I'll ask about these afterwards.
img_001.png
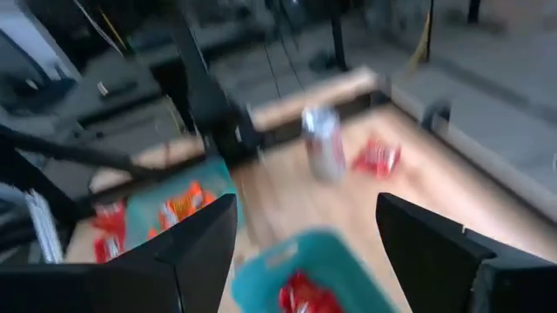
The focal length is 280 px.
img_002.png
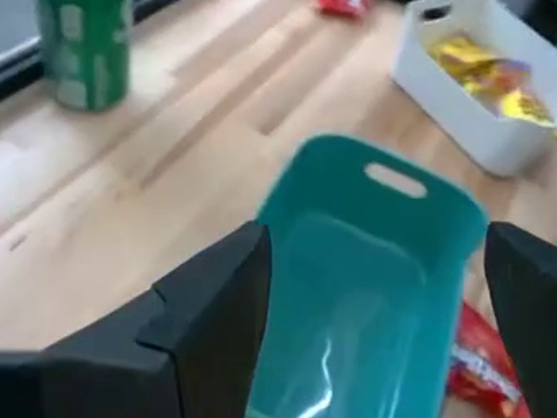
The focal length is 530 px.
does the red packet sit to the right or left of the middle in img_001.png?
right

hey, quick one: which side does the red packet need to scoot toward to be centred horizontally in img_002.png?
left

